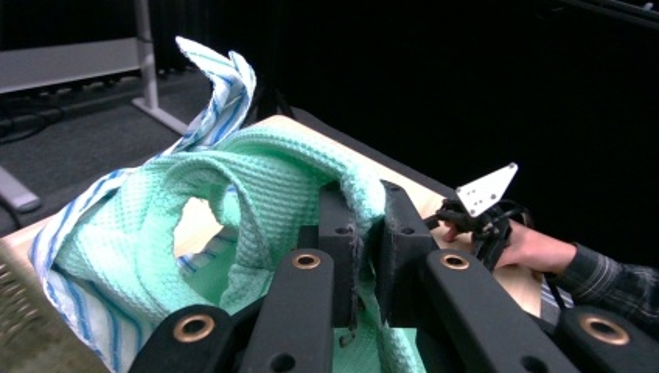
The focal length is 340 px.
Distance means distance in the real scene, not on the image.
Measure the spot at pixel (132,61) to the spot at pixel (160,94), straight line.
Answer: 0.34 meters.
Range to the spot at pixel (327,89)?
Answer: 1.50 meters.
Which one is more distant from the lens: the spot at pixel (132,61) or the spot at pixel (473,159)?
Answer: The spot at pixel (132,61).
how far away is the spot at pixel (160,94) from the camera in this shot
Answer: 2.02 meters.
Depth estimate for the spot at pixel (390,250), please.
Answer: 0.08 meters.
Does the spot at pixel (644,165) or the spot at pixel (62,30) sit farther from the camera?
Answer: The spot at pixel (62,30).
